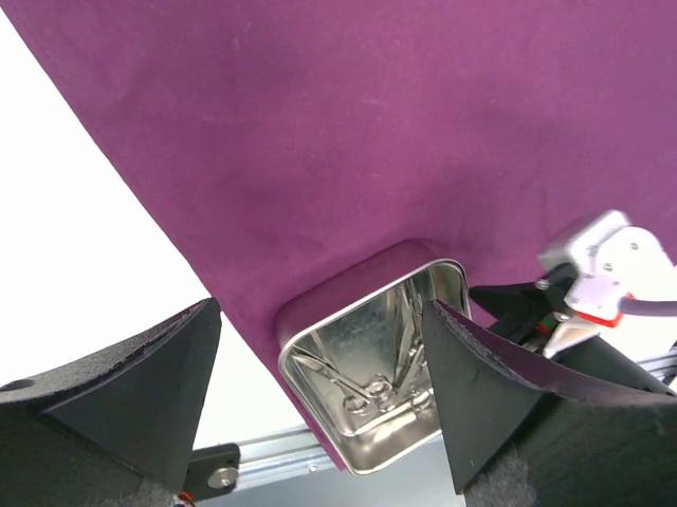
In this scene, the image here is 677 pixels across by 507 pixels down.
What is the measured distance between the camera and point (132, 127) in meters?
0.22

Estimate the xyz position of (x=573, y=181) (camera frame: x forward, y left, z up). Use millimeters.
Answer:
(384, -221, 72)

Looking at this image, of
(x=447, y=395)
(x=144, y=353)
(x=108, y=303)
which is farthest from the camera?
(x=108, y=303)

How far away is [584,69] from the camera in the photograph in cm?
32.0

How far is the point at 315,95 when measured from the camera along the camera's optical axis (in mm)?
250

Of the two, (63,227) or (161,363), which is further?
(63,227)

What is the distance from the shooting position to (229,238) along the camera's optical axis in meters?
0.28

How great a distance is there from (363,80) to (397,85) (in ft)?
0.08

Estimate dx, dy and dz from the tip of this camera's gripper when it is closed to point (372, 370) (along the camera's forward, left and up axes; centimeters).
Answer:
(26.4, -4.1, -9.4)

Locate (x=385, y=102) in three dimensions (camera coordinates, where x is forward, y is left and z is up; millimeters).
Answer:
(271, -32, 101)

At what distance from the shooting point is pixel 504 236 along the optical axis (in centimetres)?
38.5

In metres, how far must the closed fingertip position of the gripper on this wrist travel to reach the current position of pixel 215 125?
0.14

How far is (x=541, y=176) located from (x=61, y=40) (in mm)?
354

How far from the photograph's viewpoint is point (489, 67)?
286 millimetres

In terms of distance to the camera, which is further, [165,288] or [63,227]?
[165,288]

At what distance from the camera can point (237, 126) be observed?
0.788ft

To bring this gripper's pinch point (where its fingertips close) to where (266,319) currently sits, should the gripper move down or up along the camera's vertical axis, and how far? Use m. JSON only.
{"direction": "down", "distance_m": 0.031}

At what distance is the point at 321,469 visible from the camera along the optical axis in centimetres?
47.8

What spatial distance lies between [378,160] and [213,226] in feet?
0.40

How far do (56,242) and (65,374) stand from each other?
0.631ft

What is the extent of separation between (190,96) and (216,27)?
0.121 ft

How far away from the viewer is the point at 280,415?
0.40 m

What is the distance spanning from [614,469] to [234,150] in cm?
23.5

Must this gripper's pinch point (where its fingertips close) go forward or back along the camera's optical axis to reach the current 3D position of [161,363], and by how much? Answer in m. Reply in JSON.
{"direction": "back", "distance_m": 0.051}

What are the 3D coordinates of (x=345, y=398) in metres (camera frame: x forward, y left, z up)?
(0.420, -0.009, -0.142)

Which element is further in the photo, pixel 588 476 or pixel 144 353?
pixel 144 353

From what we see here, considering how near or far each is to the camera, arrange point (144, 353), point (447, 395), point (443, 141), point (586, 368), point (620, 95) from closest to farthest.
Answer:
point (144, 353) → point (447, 395) → point (586, 368) → point (443, 141) → point (620, 95)
